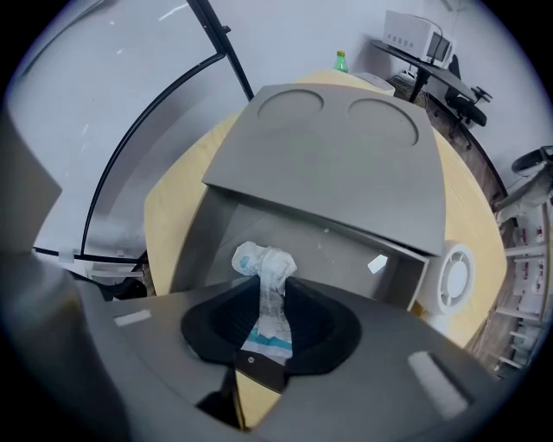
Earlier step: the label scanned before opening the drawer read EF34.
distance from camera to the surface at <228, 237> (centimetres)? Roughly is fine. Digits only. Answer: 16
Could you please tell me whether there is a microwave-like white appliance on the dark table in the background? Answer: Yes, there is.
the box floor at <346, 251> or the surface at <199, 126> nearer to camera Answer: box floor at <346, 251>
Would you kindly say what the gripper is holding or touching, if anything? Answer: The gripper appears to be holding a crumpled white piece of plastic or paper with blue-green markings.
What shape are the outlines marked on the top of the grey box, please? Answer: Two rounded, circle-like outlines
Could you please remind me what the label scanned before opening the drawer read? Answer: It read EF34.
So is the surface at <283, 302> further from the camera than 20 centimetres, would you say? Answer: no
